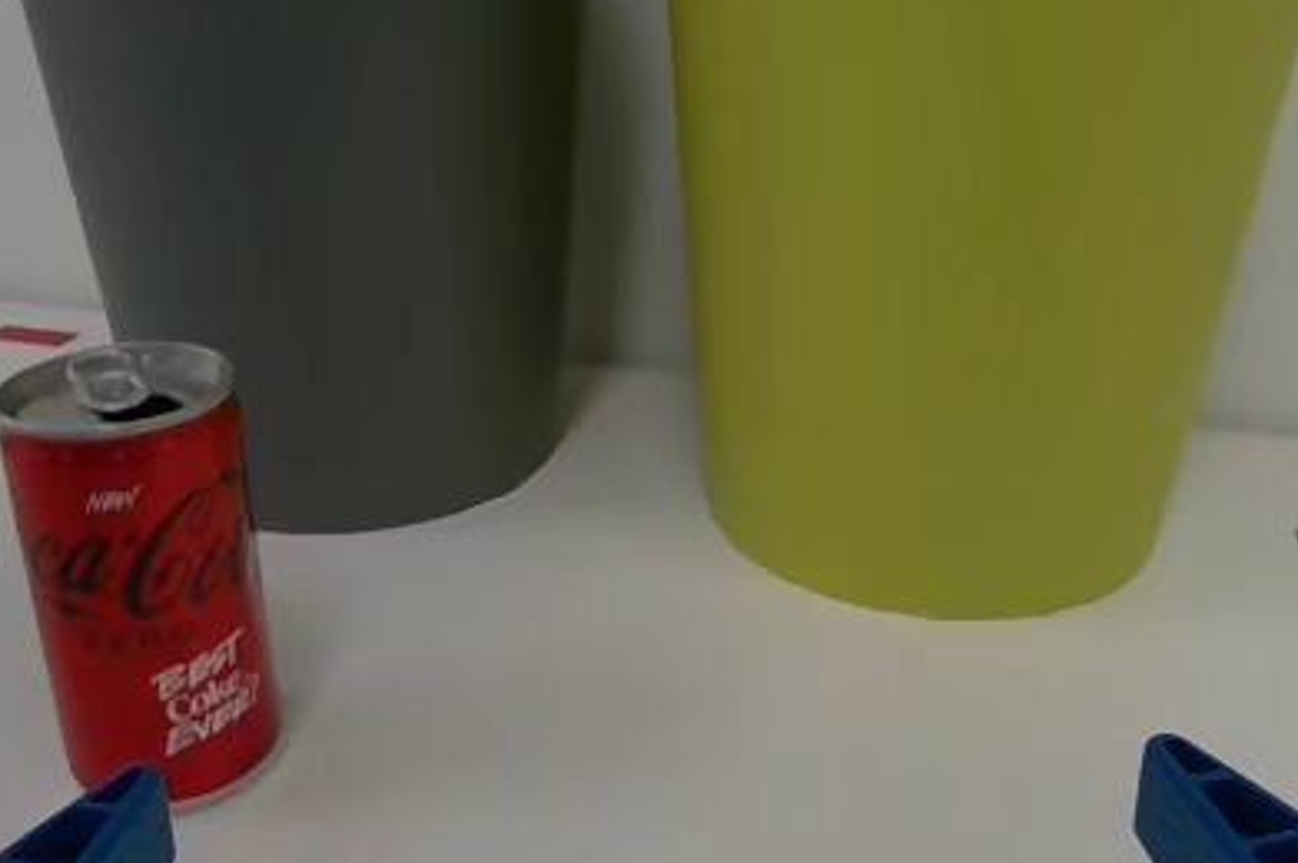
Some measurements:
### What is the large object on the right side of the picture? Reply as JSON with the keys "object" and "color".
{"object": "bin", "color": "yellow-green"}

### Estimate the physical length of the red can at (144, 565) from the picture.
11.2 centimetres

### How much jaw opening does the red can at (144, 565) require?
4.9 centimetres

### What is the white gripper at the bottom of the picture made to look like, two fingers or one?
Two fingers, but they're blue, not white.

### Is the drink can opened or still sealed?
The can has been opened and is standing upright.

